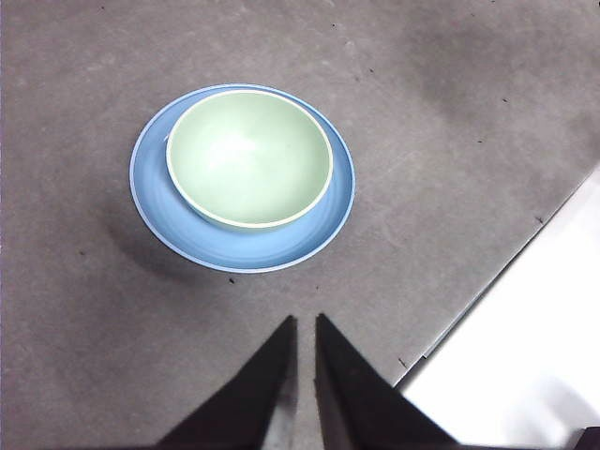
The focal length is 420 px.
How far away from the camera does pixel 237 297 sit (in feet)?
1.183

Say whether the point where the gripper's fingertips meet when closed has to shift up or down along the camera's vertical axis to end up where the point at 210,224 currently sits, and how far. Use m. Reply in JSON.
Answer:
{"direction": "up", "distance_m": 0.031}

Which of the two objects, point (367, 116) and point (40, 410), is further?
point (367, 116)

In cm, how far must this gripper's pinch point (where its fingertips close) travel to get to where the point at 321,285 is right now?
25.5

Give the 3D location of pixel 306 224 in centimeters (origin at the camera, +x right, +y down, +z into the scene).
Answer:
(-0.1, -0.1, 38.3)

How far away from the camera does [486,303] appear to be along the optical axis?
15.53 inches

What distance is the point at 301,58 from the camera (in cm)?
49.2

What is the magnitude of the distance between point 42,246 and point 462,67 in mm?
495

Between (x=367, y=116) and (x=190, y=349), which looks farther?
(x=367, y=116)

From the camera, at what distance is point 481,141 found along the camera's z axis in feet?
1.576

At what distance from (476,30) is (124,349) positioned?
0.561 metres

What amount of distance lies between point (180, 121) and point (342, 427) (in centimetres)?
32.8

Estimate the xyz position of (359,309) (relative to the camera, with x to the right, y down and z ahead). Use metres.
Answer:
(0.046, 0.074, 0.372)

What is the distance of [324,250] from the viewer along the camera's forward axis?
0.394 meters

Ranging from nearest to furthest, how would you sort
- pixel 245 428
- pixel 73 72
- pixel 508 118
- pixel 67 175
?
pixel 245 428, pixel 67 175, pixel 73 72, pixel 508 118

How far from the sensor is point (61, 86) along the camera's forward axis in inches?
16.72

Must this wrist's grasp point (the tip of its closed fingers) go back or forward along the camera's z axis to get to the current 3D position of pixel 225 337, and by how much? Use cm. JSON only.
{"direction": "forward", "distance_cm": 22.0}

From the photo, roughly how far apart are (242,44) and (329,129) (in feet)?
0.537

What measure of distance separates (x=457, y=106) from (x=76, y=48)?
1.384 ft

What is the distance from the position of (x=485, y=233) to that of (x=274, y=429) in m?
0.390

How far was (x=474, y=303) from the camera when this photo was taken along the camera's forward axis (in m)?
0.393

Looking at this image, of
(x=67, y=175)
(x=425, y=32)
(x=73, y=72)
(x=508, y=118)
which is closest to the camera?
(x=67, y=175)

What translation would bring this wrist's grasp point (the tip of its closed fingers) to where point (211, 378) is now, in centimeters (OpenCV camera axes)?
(-7.4, 8.8, 20.5)

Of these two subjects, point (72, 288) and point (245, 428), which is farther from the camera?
point (72, 288)

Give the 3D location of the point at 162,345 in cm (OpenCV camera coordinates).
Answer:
(-11.3, 9.4, 33.3)

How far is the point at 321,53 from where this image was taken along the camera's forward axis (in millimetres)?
500

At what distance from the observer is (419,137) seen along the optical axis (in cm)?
46.7
